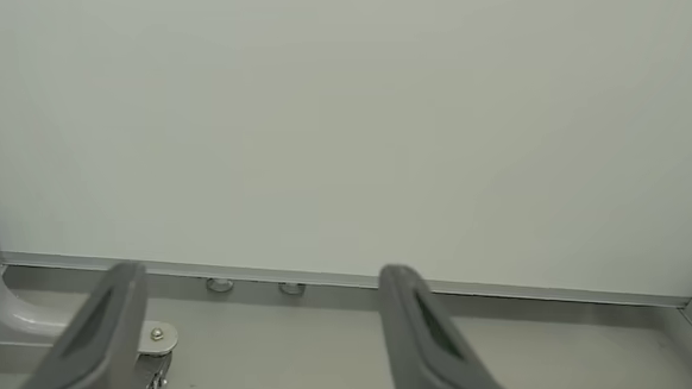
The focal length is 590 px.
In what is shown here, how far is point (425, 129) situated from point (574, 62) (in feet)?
0.52

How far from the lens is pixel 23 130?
569 mm

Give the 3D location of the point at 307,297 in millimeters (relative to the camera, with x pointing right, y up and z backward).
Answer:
(-54, -147, -818)

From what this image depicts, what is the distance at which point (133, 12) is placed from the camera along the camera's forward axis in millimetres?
532

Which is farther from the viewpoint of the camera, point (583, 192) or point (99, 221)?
point (583, 192)

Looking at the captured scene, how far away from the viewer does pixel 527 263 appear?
0.79 metres

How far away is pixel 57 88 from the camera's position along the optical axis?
0.55 m

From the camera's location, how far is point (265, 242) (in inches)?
27.60

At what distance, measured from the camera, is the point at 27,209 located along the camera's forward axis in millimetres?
618

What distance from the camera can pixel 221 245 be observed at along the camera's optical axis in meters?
0.69

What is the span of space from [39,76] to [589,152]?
59.8 centimetres

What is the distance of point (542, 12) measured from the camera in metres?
0.61

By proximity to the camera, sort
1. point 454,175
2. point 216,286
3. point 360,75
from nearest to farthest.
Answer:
point 360,75
point 454,175
point 216,286

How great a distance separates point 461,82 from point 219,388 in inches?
16.85

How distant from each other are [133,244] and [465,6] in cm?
44.1

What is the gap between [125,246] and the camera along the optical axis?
0.67 metres

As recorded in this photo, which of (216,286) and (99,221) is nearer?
(99,221)

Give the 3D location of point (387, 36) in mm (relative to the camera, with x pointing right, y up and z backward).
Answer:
(37, 152, -592)

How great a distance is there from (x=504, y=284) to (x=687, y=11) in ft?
1.19

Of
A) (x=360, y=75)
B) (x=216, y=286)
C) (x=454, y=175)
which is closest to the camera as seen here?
(x=360, y=75)

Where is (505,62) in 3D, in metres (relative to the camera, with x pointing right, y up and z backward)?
(0.157, 0.131, -0.630)

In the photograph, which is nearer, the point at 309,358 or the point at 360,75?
the point at 360,75

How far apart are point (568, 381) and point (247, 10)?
0.61 m
